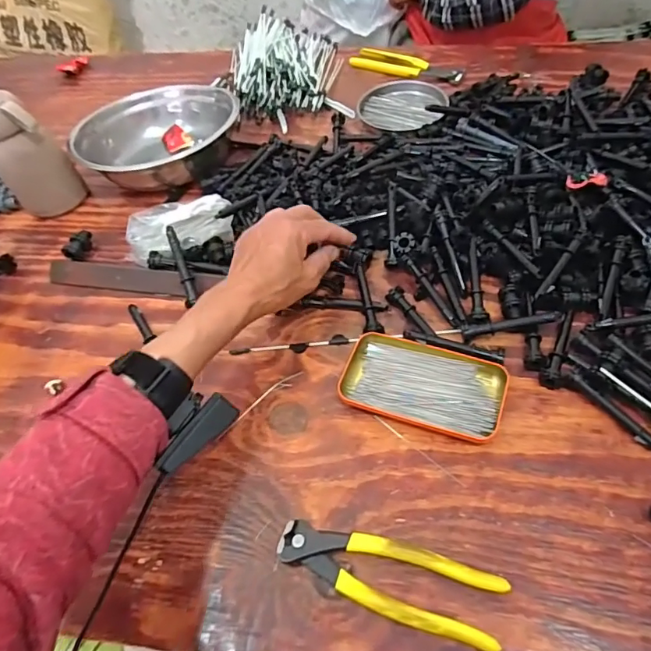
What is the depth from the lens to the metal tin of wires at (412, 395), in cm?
42.8
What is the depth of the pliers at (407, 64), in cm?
79.2
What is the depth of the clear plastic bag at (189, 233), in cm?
55.1
